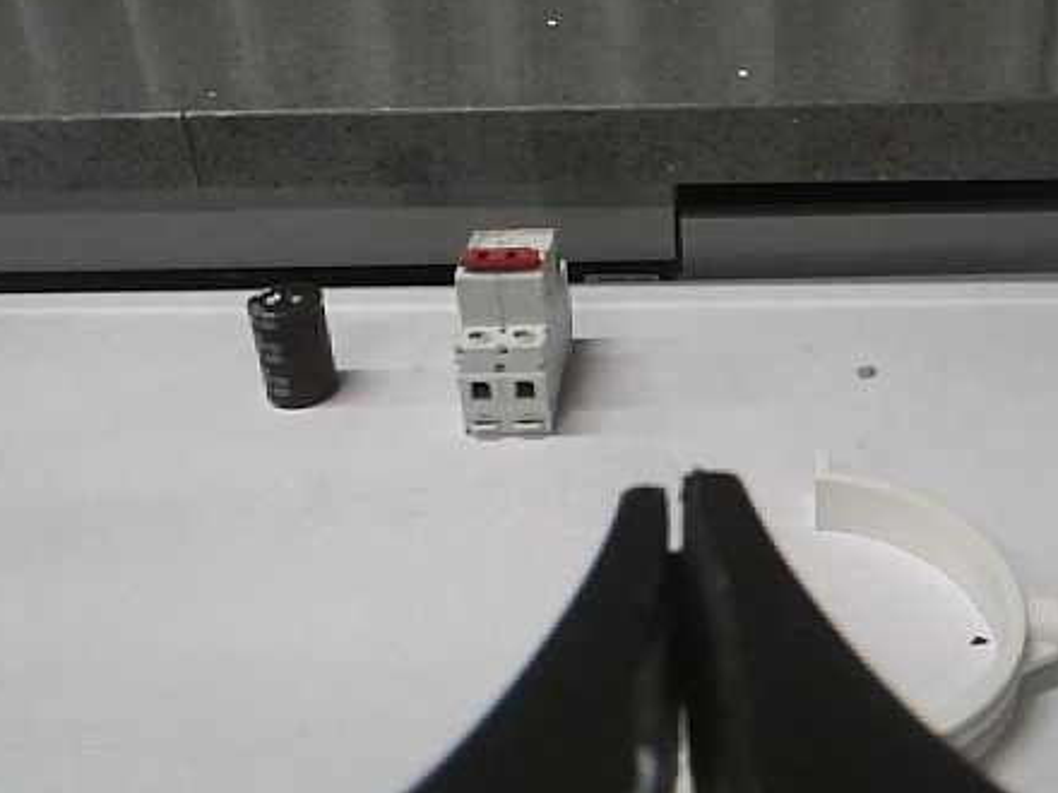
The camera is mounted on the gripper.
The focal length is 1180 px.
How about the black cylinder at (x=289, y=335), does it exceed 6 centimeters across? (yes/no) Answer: No
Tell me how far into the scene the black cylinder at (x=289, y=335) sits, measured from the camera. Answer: From the viewpoint of this photo, the black cylinder at (x=289, y=335) is 49.0 centimeters away.
